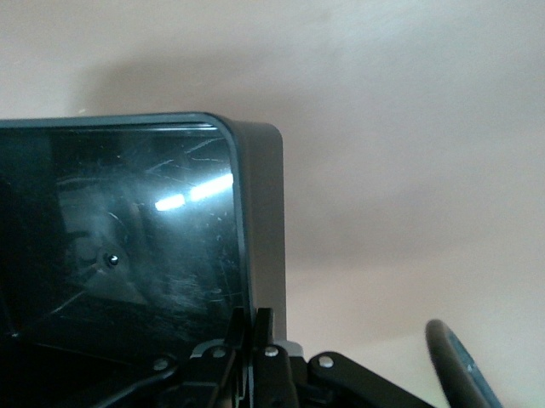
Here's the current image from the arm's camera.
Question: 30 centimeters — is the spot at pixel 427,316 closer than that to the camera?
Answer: nope

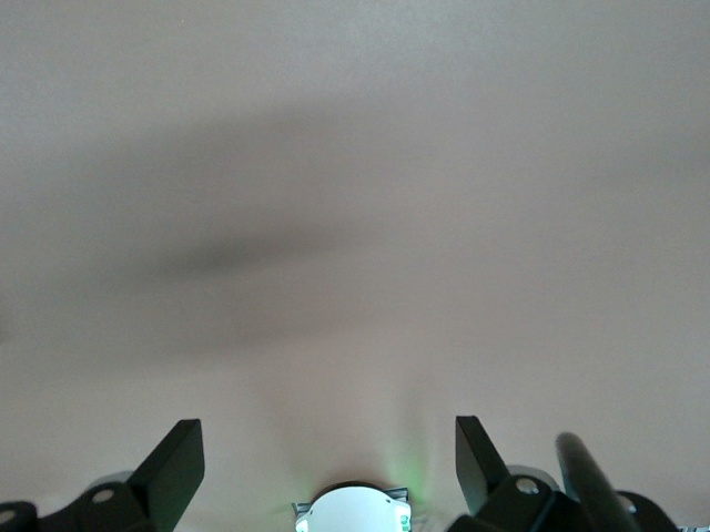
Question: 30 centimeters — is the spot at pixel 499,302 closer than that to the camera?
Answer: nope

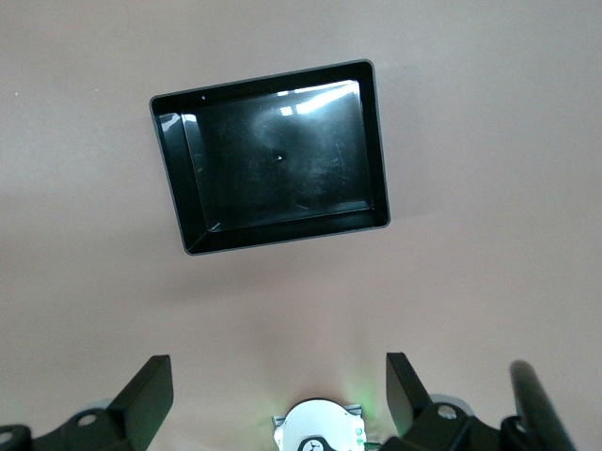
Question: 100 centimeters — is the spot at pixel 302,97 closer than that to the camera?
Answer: yep

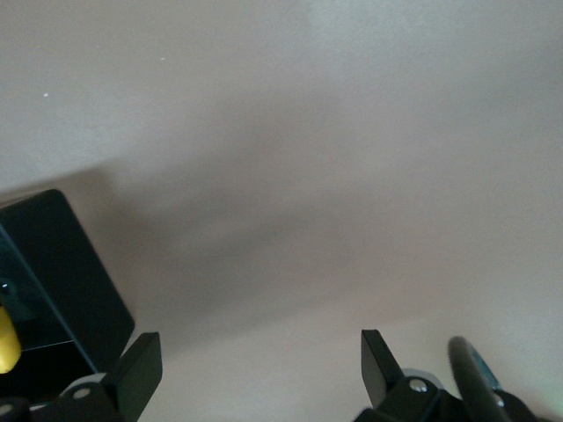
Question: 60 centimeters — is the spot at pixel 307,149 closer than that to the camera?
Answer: yep

